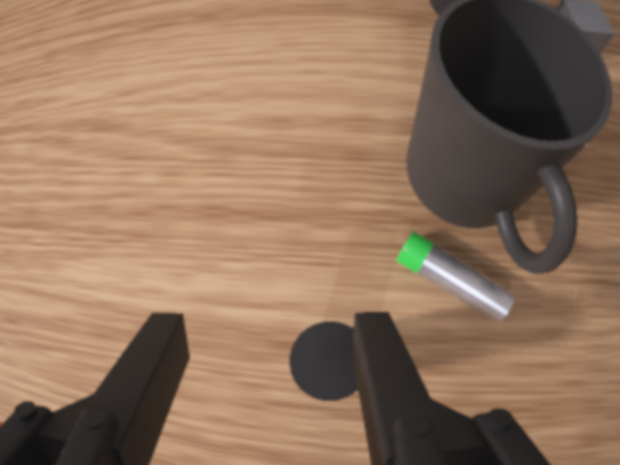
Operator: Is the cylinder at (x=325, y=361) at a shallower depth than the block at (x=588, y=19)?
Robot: yes
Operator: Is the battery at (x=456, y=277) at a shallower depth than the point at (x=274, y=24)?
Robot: yes
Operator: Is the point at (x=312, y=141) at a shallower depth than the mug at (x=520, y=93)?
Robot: no
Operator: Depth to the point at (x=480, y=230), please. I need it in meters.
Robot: That's 0.228 m.
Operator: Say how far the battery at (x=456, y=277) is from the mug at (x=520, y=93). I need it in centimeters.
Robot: Around 10.5 cm.
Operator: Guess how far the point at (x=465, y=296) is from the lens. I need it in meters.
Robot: Roughly 0.206 m.
